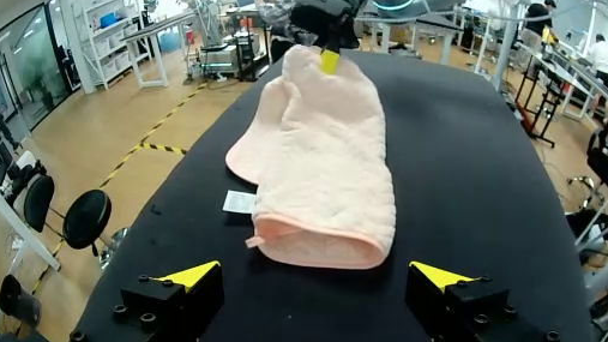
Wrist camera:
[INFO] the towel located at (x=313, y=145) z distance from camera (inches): 14
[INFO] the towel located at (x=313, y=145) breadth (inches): 9
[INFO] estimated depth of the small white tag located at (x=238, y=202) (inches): 12
